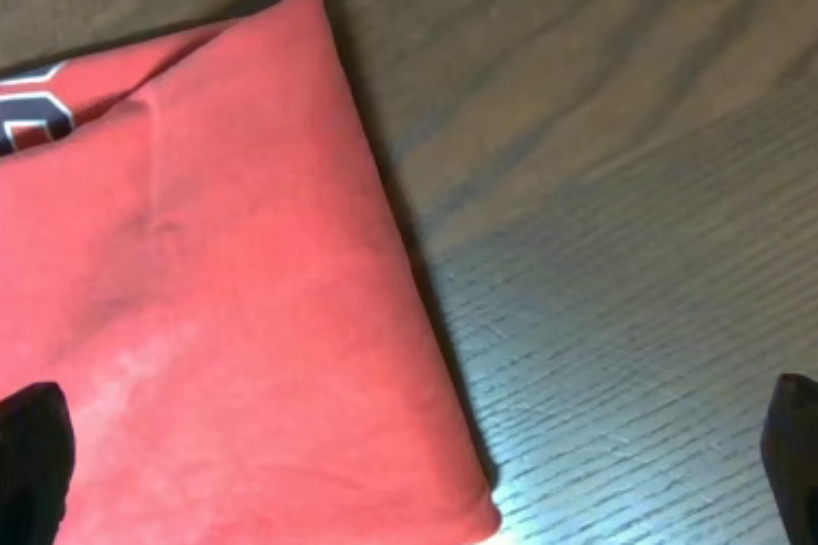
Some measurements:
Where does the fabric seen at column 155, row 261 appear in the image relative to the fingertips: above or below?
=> above
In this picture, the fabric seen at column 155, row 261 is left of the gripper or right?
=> left
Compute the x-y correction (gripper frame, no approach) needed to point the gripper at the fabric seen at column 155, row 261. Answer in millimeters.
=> 73 to the left, 32 down
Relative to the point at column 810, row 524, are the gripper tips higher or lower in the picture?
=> higher
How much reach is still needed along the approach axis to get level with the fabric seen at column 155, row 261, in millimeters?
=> 98
